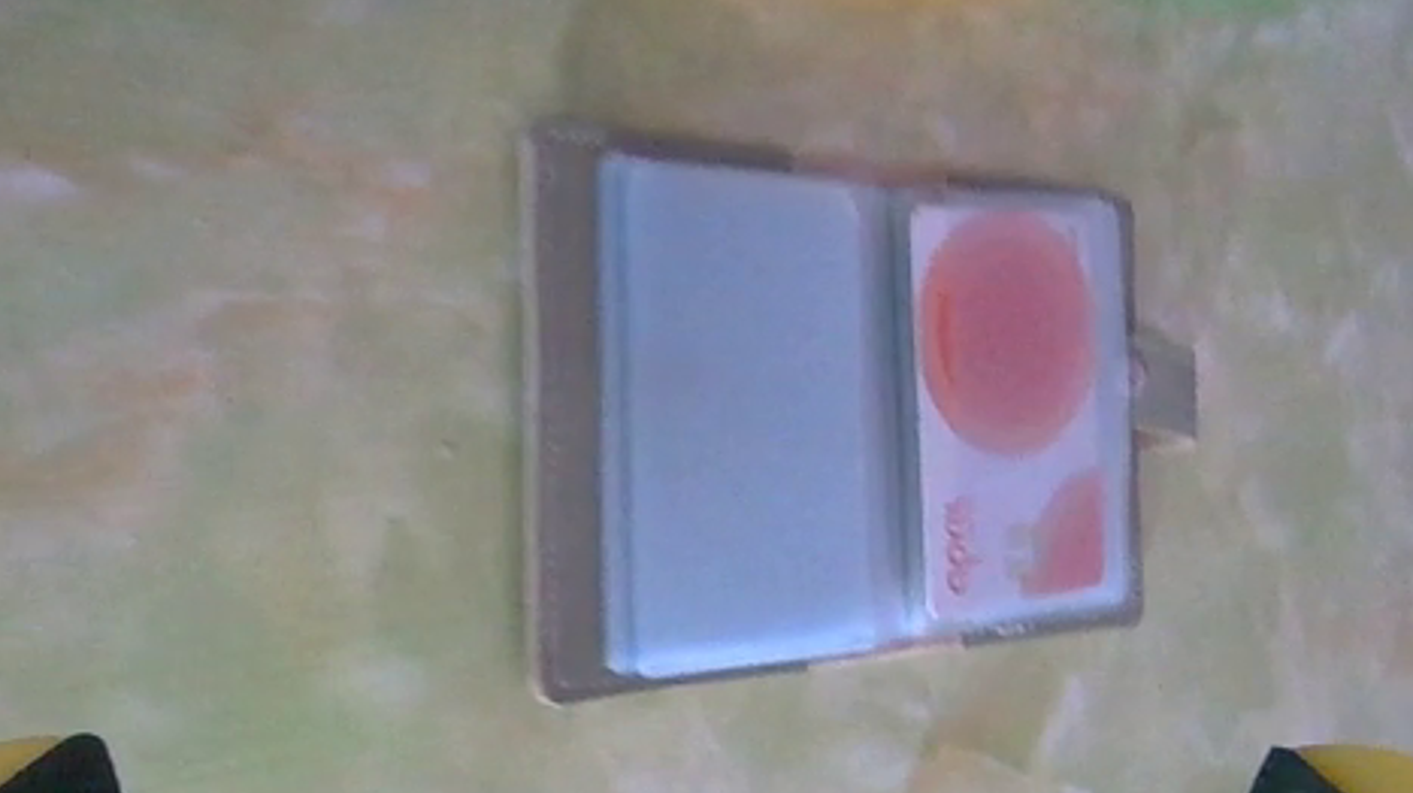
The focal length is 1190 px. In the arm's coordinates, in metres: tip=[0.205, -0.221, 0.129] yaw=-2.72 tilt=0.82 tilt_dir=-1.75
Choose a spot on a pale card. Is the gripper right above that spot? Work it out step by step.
Pale card: at (1021, 413)
Spot straight below the gripper: (321, 619)
Offset right in the picture ≈ 0.146 m
Offset up in the picture ≈ 0.041 m
Picture right, in the arm's axes = (cos(yaw), sin(yaw)) = (cos(-2.72), sin(-2.72)) = (-0.912, -0.409)
Picture up, in the arm's axes = (-sin(yaw), cos(yaw)) = (0.409, -0.912)
Move = offset right · picture right + offset up · picture up = 0.146 · (-0.912, -0.409) + 0.041 · (0.409, -0.912) = (-0.116, -0.097) m
New position = tip + move = (0.205, -0.221) + (-0.116, -0.097) = (0.089, -0.318) m
Length of the move = √((-0.116)² + (-0.097)²) = 0.151 m
Lined up (within 0.02 m)? 0.151 ≥ 0.02, so no
